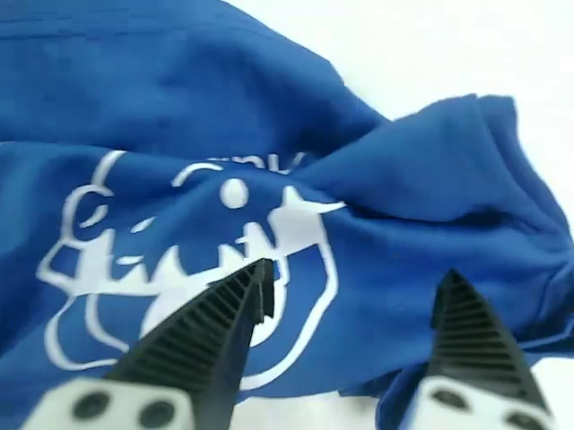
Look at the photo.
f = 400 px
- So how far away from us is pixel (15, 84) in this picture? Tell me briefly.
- From the viewpoint of this photo, pixel (15, 84) is 17.5 cm away.
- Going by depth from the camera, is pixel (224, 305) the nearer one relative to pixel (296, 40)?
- yes
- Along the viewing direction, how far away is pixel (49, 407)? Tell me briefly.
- The depth of pixel (49, 407) is 7.1 cm.
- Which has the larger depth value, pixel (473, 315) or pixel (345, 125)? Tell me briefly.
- Between pixel (473, 315) and pixel (345, 125), the greater distance from the camera belongs to pixel (345, 125).
